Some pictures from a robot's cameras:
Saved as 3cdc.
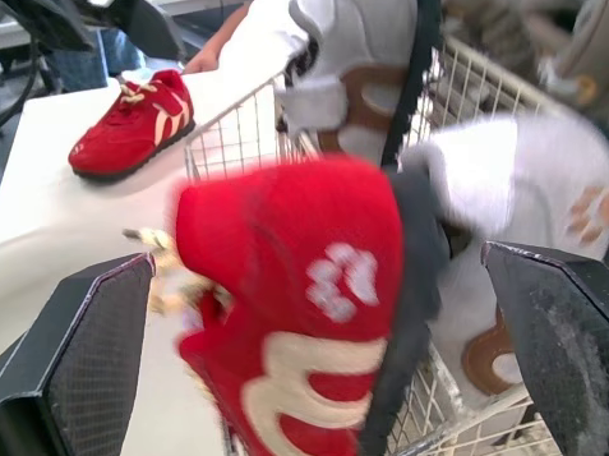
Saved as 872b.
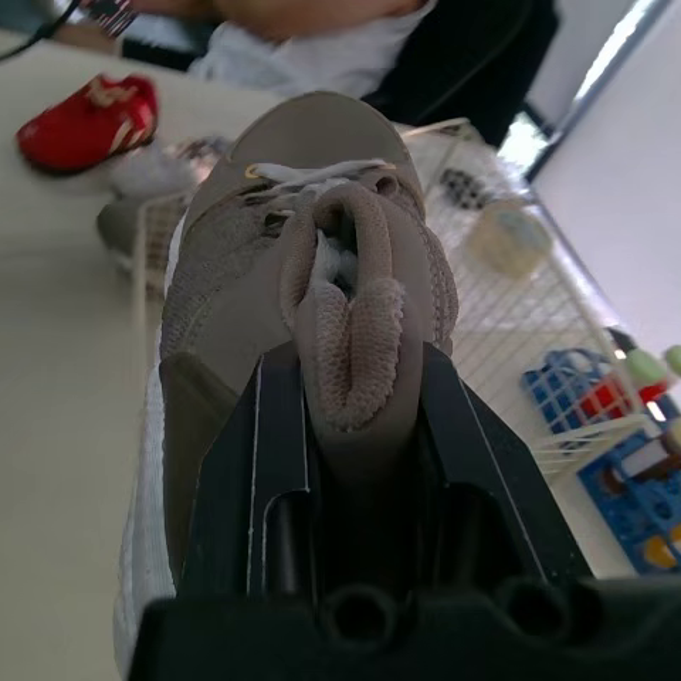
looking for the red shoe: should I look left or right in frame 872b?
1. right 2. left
2
